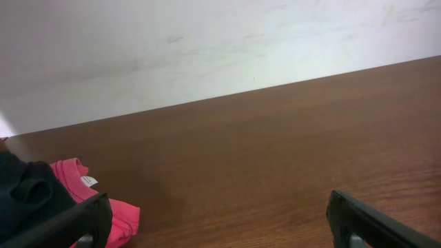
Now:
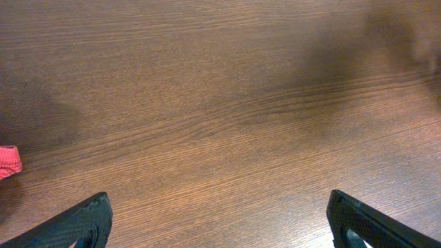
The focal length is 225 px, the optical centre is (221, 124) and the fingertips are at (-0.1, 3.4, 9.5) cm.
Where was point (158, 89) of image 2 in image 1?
[250, 182]
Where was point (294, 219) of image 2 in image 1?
out of view
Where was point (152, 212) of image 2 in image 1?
out of view
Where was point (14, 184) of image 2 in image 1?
out of view
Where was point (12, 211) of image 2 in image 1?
out of view
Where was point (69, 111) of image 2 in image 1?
[177, 201]
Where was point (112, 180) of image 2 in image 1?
out of view
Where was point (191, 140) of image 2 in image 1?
[286, 227]
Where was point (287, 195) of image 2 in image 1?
out of view
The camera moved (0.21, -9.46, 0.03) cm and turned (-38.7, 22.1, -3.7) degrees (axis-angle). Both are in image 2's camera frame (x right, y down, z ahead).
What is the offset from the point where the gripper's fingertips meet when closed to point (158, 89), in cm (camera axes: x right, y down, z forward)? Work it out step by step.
Same point in image 1: (250, 182)
Lens distortion: small
Corrected for the turn = (250, 182) rotated by (38.7, -22.1, 3.7) degrees = (158, 19)
Shift in y = 19 - 89 = -70 px
Pixels from centre = 19 - 124 = -105 px
Depth = (focal length · move down - pixels from centre · move ahead) / shift = (225 · (-9.46) - (-105) · 0.03) / (-70) = (-2128.5 - (-3.15)) / (-70) = -2125.35 / (-70) = 30.4 cm
Right of the camera = (x - centre x) · depth / focal length = (158 - 221) · 30.4 / 225 = -8.5 cm
Down from the camera = (y - centre y) · depth / focal length = (89 - 124) · 30.4 / 225 = -4.7 cm
Offset = (right, down, depth) - fingertips = (-8.5, -4.7, 30.4) - (-0.1, 3.4, 9.5) = (-8.4, -8.1, 20.9) cm
Between the fingers? no
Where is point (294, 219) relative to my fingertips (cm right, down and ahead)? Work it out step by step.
Same point in image 1: out of view, so can't triangulate
Depth ≈ 27.6 cm
Right of the camera ≈ 9.1 cm
Down from the camera ≈ 11.8 cm
Offset = (right, down, depth) - fingertips = (9.1, 11.8, 27.6) - (-0.1, 3.4, 9.5) = (9.2, 8.4, 18.1) cm
Between the fingers? no
